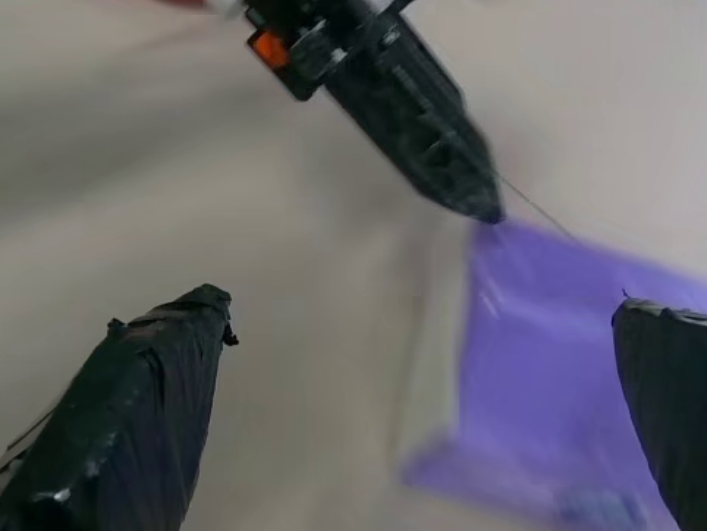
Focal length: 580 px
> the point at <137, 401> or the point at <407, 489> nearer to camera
the point at <137, 401>
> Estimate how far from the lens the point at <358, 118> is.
19.5 cm
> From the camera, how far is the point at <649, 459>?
8.7 cm
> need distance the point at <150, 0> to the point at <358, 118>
19.5 cm
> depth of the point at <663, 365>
8.4 cm
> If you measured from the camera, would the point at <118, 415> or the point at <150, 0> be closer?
the point at <118, 415>
